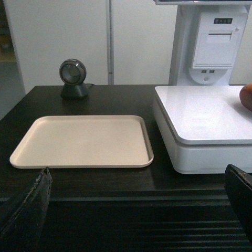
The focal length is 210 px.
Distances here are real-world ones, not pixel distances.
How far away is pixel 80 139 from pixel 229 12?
0.500 metres

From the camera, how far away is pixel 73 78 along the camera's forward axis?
72.3 centimetres

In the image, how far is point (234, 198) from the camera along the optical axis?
0.305 feet

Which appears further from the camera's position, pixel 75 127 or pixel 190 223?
pixel 75 127

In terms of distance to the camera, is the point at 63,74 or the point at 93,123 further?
the point at 63,74

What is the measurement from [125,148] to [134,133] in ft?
0.231

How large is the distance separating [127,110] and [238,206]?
57.2 cm

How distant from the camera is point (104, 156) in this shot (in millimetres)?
454

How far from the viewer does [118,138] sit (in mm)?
513

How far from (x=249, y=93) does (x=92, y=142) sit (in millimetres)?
354

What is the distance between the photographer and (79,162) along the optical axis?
438mm

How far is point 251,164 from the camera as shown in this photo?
1.242 feet

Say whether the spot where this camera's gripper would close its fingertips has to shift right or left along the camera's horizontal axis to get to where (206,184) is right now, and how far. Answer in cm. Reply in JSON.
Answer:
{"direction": "right", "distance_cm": 14.1}

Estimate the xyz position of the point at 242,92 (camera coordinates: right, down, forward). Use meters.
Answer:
(0.252, -0.074, 0.470)

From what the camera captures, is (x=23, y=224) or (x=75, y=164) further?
(x=75, y=164)

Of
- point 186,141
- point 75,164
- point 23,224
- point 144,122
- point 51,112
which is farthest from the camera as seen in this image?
point 51,112

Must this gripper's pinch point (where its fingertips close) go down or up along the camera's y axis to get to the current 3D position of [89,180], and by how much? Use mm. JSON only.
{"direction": "down", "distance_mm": 78}

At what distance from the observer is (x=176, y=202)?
1.259ft

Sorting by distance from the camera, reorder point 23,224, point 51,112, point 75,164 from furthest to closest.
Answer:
1. point 51,112
2. point 75,164
3. point 23,224

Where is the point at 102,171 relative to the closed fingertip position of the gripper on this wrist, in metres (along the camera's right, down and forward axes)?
(-0.051, 0.065, 0.315)

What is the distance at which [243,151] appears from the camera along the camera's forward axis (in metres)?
0.368

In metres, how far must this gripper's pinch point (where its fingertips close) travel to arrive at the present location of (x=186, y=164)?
0.300

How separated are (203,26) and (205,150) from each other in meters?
0.371

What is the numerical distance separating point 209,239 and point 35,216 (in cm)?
44.9

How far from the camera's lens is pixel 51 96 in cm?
75.6

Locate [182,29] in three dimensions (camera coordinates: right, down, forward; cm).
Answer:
(16.1, -27.5, 61.3)

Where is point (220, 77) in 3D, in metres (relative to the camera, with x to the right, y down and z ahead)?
(0.291, -0.150, 0.664)
